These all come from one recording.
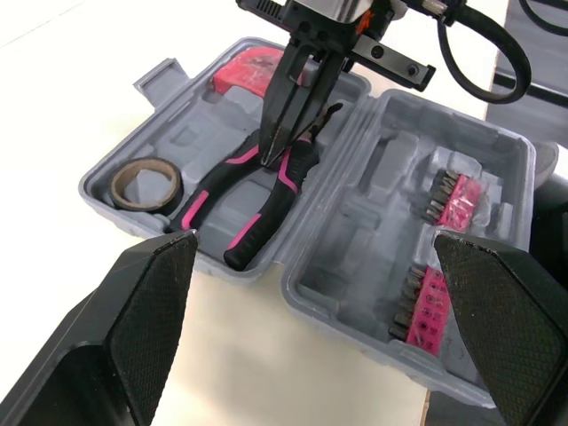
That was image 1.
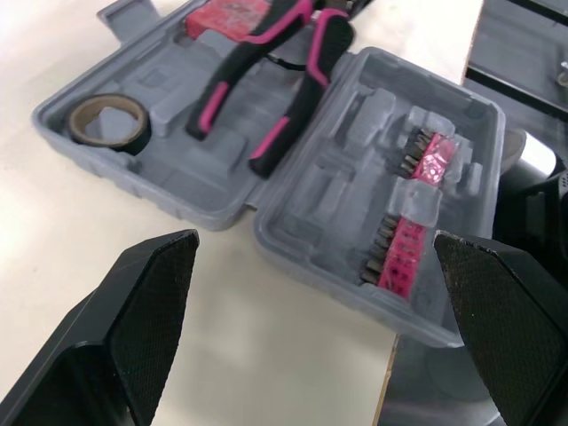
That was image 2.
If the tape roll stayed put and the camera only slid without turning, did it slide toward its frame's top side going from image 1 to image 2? no
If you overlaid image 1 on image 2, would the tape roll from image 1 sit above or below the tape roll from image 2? below
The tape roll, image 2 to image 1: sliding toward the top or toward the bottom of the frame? toward the bottom
